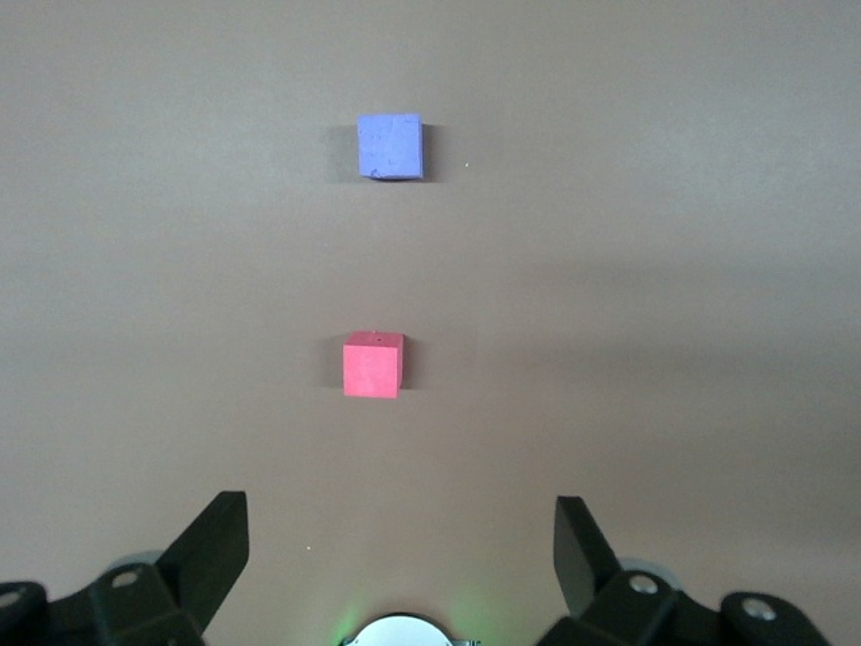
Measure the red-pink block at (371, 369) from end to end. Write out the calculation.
True size ≈ 7.7 cm
Edge pixels: (370, 398), (374, 332)
Size in pixels = √((374 − 370)² + (398 − 332)²) = 66 px
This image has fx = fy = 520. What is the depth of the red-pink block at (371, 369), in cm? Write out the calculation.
Distance from the camera = focal length × true size ÷ size in pixels = 520 × 7.7 ÷ 66 = 60.7 cm
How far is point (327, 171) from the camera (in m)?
0.58
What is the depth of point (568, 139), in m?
0.57
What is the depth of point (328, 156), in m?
0.58
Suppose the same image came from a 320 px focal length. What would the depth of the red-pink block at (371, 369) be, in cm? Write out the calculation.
Distance from the camera = focal length × true size ÷ size in pixels = 320 × 7.7 ÷ 66 = 37.3 cm
